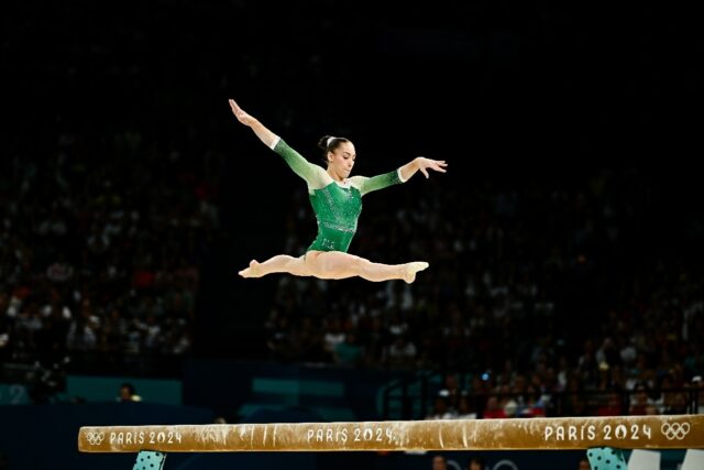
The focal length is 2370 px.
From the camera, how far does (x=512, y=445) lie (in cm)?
1420

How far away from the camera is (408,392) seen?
34094 mm

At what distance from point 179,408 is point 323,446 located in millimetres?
13099

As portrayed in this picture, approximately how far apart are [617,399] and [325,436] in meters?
13.5

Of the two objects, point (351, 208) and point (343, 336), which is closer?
point (351, 208)

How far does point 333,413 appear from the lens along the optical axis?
107 feet

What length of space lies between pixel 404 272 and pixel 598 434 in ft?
9.52

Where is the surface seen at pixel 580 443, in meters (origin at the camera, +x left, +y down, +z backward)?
(-1.32, 1.21, -13.73)

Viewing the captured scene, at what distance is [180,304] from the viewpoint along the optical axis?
119ft

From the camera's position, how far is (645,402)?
26.6 m

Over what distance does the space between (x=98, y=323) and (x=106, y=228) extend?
14.4 ft

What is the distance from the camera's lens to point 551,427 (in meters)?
13.9

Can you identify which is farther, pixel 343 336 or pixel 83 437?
pixel 343 336

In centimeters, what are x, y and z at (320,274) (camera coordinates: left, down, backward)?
(23, 28, -1700)

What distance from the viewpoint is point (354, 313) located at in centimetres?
3666

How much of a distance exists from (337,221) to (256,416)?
424 inches

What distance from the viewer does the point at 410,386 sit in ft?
111

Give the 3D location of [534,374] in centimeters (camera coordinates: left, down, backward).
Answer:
(-232, 178, -3014)

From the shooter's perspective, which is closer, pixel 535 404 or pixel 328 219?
pixel 328 219

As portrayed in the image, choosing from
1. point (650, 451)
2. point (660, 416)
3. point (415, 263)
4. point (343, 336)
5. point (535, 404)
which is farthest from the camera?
point (343, 336)

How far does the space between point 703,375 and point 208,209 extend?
1548 cm

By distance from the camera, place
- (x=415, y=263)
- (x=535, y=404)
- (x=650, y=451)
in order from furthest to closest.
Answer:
(x=535, y=404) → (x=650, y=451) → (x=415, y=263)

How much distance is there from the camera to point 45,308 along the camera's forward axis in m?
35.7
